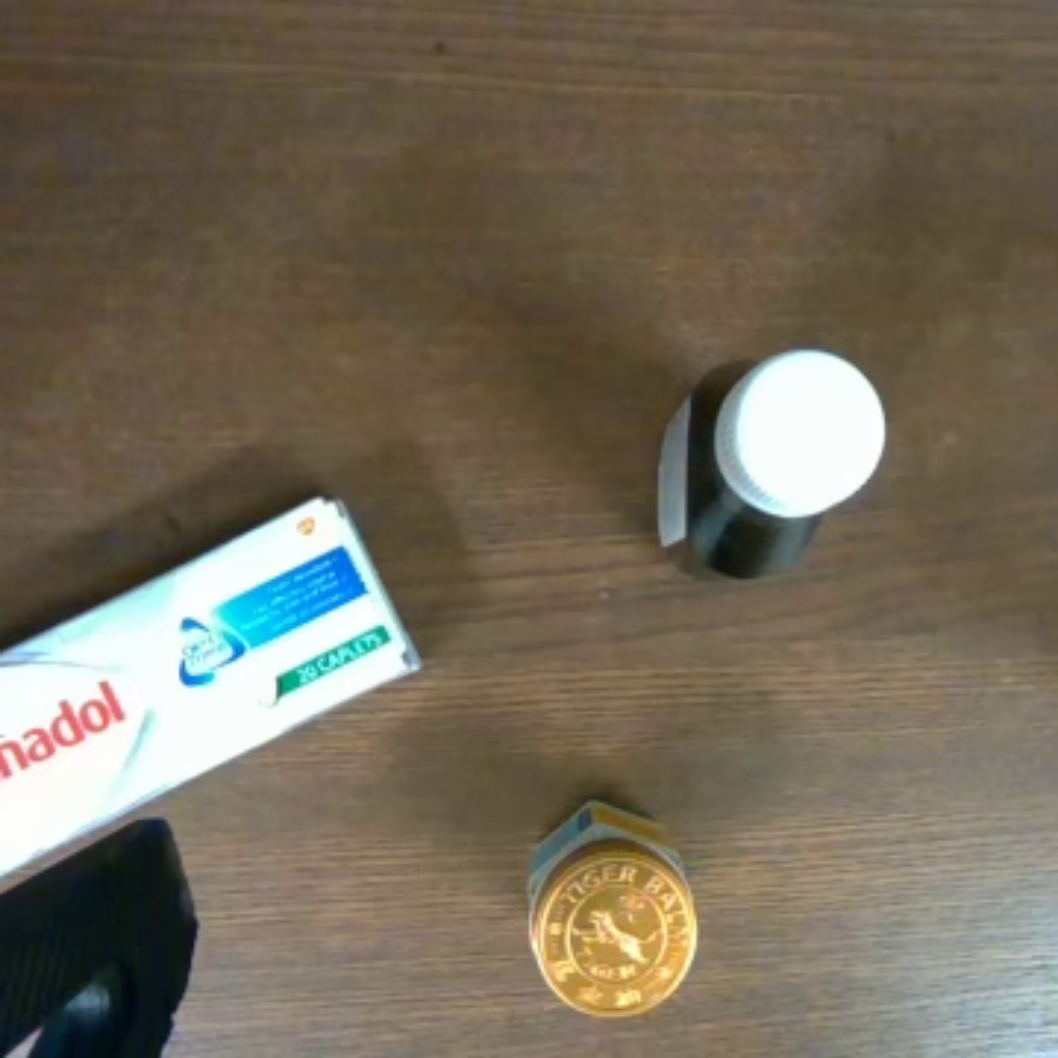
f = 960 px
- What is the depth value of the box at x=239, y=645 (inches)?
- Around 9.5in.
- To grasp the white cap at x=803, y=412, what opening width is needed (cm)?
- Around 3.2cm across.
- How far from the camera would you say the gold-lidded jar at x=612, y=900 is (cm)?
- Roughly 22.5cm from the viewpoint.
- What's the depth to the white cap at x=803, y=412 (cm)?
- The white cap at x=803, y=412 sits about 17.9cm away.
